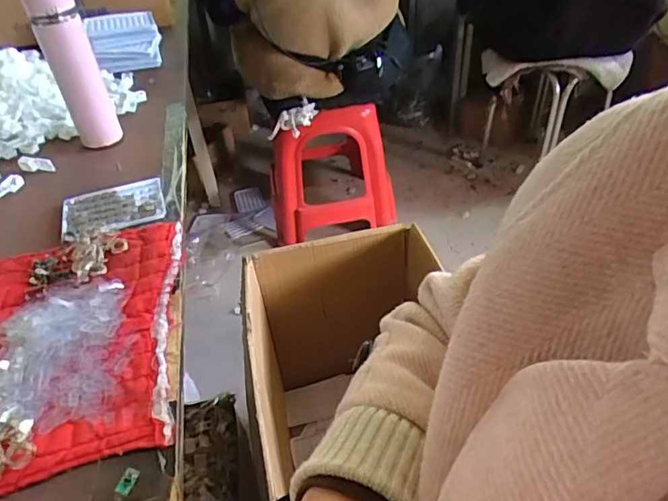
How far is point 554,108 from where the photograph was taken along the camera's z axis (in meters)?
1.598

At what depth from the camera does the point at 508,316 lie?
243 millimetres

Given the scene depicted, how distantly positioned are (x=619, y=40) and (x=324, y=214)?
94.2cm

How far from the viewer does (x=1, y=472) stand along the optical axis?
1.401ft

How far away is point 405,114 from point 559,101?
0.688 metres

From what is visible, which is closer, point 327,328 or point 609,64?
point 327,328

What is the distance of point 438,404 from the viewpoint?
0.860ft

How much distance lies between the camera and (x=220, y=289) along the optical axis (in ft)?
5.237

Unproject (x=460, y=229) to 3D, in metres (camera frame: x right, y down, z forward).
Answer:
(0.414, -0.067, 1.720)

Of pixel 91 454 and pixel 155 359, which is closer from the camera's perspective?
pixel 91 454

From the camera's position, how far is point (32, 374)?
1.631ft

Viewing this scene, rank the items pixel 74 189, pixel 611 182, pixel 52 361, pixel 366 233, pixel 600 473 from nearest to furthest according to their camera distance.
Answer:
pixel 600 473 < pixel 611 182 < pixel 52 361 < pixel 74 189 < pixel 366 233

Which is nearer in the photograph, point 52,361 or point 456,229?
point 52,361

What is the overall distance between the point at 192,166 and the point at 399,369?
1.650 m

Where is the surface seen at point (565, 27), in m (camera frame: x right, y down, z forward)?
(0.586, -0.564, 1.323)

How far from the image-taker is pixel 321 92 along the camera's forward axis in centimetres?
138.6

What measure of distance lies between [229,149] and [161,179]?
53.71 inches

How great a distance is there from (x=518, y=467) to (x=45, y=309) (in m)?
0.516

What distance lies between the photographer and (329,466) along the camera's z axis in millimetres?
283

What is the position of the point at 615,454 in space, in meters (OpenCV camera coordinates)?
(0.093, 0.067, 0.173)

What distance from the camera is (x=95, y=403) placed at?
1.565ft

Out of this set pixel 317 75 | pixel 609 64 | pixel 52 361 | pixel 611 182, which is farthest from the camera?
pixel 609 64

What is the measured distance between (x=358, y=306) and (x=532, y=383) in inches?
34.26
